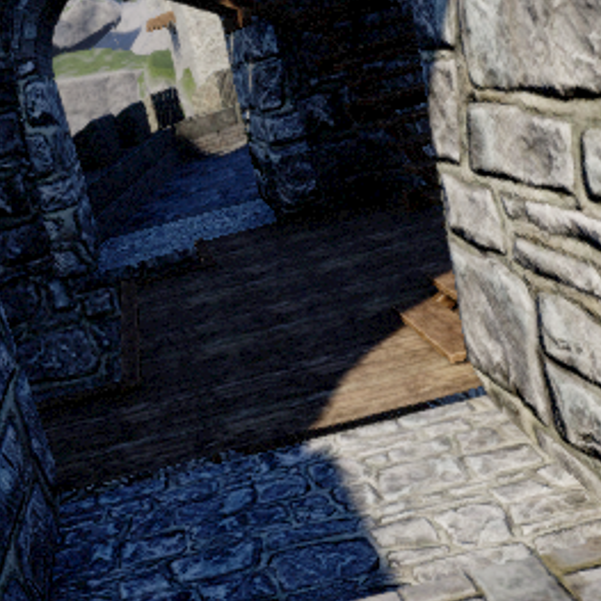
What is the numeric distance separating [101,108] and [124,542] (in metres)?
77.8

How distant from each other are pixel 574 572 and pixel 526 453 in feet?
5.08

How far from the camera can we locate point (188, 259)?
412 inches

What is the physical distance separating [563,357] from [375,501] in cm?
122

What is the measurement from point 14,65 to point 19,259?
2670mm

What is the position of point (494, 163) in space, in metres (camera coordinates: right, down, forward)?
(0.93, -0.70, 3.93)

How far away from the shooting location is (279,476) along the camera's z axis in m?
4.54

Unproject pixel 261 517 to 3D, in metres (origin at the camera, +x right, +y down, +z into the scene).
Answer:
(-0.25, 1.21, 4.17)

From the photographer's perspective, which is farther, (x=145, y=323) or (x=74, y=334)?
(x=74, y=334)

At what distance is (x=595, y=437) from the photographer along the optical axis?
3.76m

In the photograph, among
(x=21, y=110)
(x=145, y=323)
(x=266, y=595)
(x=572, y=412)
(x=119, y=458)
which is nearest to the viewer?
(x=266, y=595)

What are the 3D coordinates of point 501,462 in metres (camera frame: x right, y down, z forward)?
(1.05, 0.88, 4.34)

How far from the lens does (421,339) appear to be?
6.02m

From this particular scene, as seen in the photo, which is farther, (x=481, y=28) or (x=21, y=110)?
(x=21, y=110)

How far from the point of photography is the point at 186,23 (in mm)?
42641

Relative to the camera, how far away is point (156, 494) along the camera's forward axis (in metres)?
4.55

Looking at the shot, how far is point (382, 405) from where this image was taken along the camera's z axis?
513cm

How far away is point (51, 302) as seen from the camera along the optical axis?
10160 millimetres

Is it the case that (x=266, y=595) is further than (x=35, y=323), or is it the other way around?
(x=35, y=323)

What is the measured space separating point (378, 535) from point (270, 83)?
284 inches

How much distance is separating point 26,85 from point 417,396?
22.2ft

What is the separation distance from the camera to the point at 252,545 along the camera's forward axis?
156 inches

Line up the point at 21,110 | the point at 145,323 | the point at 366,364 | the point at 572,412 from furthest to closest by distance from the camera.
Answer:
the point at 21,110
the point at 145,323
the point at 366,364
the point at 572,412
